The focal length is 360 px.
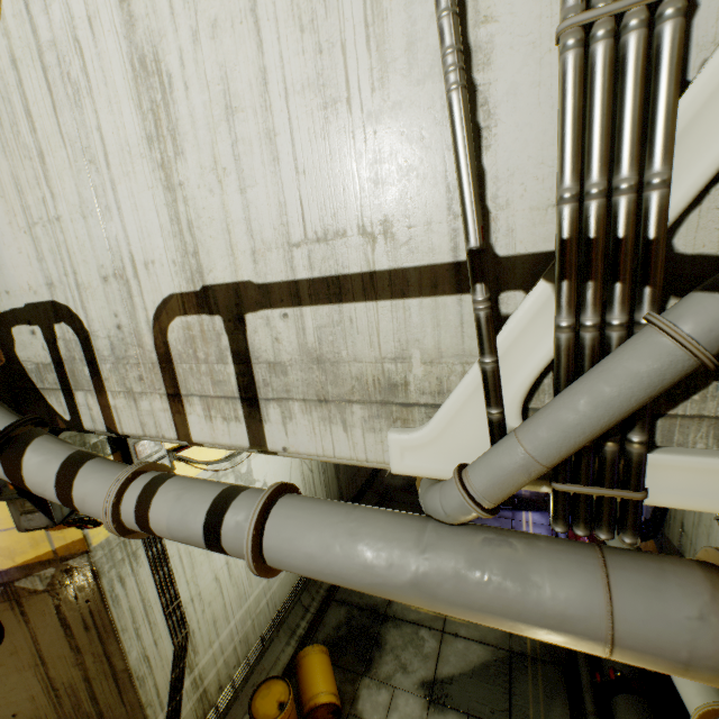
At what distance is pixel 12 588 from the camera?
187 inches

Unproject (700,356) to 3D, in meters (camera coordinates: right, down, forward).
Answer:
(1.31, -0.01, 1.39)

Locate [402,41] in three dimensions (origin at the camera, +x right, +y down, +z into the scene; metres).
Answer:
(0.22, -1.64, 1.85)

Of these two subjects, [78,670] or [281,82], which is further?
[78,670]

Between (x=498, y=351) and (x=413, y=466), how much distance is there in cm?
94

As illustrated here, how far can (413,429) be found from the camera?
236 centimetres

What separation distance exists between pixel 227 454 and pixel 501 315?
6.59 m

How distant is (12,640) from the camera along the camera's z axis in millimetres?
4902

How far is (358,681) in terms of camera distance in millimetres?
7820

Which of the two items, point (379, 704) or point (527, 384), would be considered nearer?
point (527, 384)

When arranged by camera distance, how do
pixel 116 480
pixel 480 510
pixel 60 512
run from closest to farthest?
1. pixel 480 510
2. pixel 116 480
3. pixel 60 512

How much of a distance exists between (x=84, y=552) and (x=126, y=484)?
2951mm

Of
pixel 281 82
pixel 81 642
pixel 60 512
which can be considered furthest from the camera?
pixel 81 642

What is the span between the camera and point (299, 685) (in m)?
7.29

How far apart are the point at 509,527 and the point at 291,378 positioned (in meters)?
11.8

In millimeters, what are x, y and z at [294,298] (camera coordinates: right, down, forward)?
(-447, -424, 2490)

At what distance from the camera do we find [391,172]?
2035 mm

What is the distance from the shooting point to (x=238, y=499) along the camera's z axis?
2660mm

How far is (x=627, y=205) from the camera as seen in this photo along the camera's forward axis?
156 centimetres

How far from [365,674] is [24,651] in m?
6.33

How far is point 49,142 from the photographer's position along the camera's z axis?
9.82ft

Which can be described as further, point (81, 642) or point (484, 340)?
point (81, 642)

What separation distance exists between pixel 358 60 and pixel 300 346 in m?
1.71
